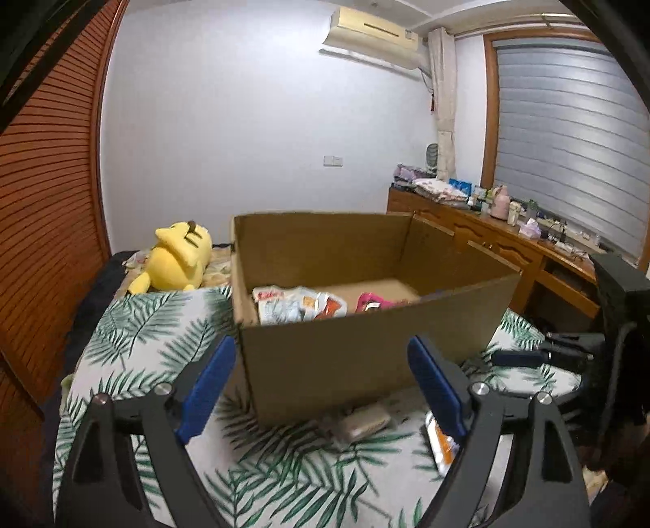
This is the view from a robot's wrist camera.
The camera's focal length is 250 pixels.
<question>what depth is the point at (407, 200) at
Report lengths in feet. Number only.</question>
<answer>6.6</answer>
<question>If I'm looking through this camera, how far away is the point at (270, 277)? Report lengths in feet. Number only.</question>
<answer>1.2</answer>
<question>What's the spatial distance between the point at (320, 172) and the point at (303, 193)? Report lengths in feet. Number only.</question>
<answer>0.7</answer>
<question>Along the viewing direction, how far away is the point at (320, 172)? Report lengths in feet. Number only.</question>
<answer>6.4</answer>
<question>Please tell me the depth of the point at (183, 137) as seen from the camera. Report lengths in feet. Number only.</question>
<answer>4.8</answer>
<question>I'd like to know which is nearer the camera: the point at (327, 187) or the point at (396, 286).</question>
<answer>point at (396, 286)</answer>
